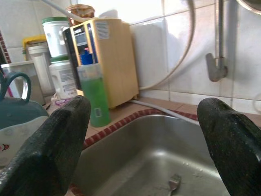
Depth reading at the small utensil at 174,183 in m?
0.437
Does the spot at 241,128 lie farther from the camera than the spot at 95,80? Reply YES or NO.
NO.
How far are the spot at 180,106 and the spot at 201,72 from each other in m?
0.122
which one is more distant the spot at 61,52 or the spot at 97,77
spot at 61,52
